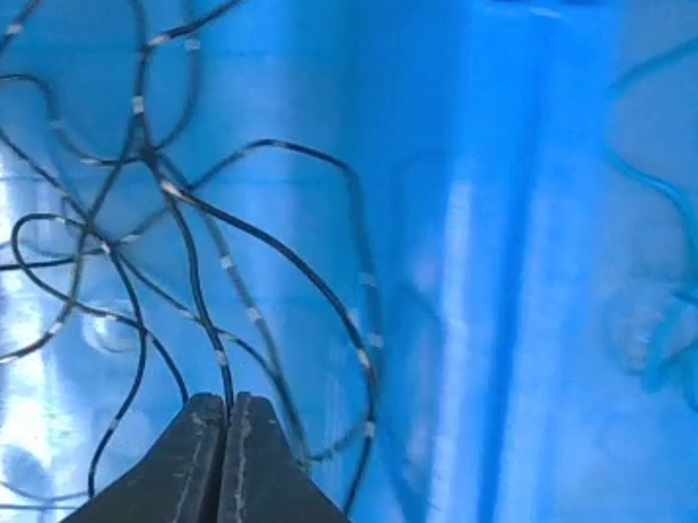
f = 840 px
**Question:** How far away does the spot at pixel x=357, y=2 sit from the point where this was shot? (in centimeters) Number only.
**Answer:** 22.2

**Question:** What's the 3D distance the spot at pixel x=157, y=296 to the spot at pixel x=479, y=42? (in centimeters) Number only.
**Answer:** 13.7

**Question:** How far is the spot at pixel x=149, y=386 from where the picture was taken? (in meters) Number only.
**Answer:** 0.239

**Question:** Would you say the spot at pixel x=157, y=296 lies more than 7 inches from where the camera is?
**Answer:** yes

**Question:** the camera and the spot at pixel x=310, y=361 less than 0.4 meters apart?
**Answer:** yes

